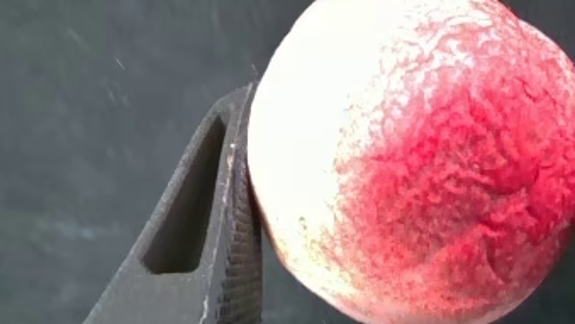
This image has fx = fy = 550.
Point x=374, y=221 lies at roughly 0.07 m from the camera.
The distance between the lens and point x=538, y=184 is 0.07 m.
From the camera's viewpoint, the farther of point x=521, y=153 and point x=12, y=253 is point x=12, y=253.
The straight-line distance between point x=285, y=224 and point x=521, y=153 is 0.04 m.
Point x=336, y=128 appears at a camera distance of 0.07 m.
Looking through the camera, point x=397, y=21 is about 0.08 m away.
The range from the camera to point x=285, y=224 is 0.08 m.
